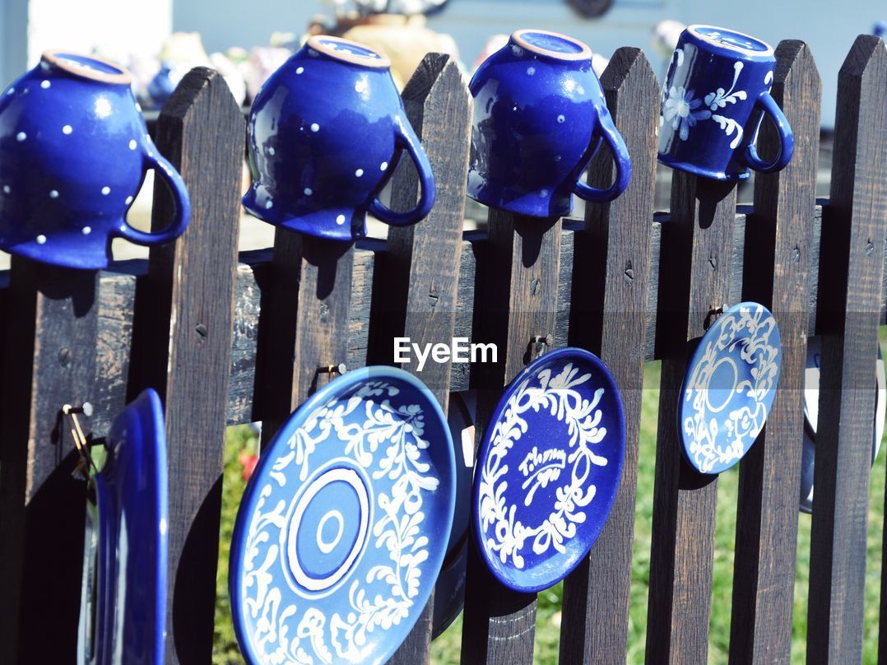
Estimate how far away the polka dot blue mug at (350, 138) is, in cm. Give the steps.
Endpoints: (337, 37), (337, 241)
Physical span ≈ 12.2 cm
Apparent span = 241 - 37 = 204 px
Focal length ≈ 2530 px
Depth = focal length × physical span / apparent span = 2530 × 12.2 / 204 = 151.3 cm
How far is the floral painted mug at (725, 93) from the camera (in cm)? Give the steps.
Endpoints: (725, 28), (725, 181)
Physical span ≈ 10.4 cm
Apparent span = 181 - 28 = 153 px
Depth = focal length × physical span / apparent span = 2530 × 10.4 / 153 = 172.0 cm
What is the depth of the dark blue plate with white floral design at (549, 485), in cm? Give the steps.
Endpoints: (586, 350), (506, 588)
Physical span ≈ 16.9 cm
Apparent span = √((586 - 506)² + (588 - 350)²) = 251 px
Depth = focal length × physical span / apparent span = 2530 × 16.9 / 251 = 170.3 cm
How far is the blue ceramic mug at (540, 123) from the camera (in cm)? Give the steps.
Endpoints: (549, 31), (549, 218)
Physical span ≈ 11.9 cm
Apparent span = 218 - 31 = 187 px
Depth = focal length × physical span / apparent span = 2530 × 11.9 / 187 = 161.0 cm
